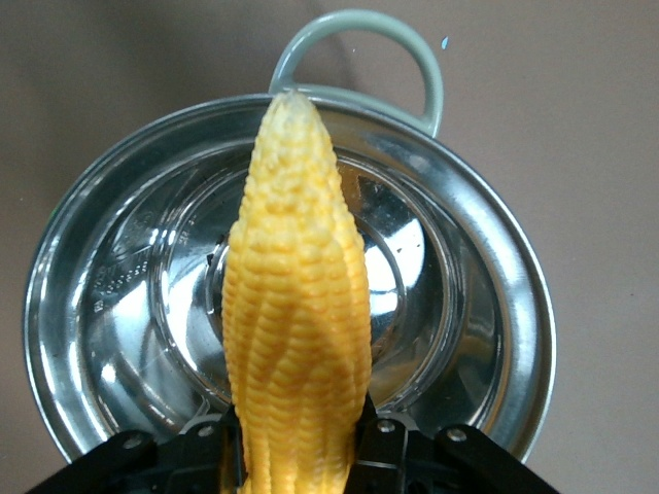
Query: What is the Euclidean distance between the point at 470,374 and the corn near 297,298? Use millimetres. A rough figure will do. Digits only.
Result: 129
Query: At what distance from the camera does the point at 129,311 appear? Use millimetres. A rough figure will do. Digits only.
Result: 206
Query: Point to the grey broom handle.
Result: Can't see any grey broom handle
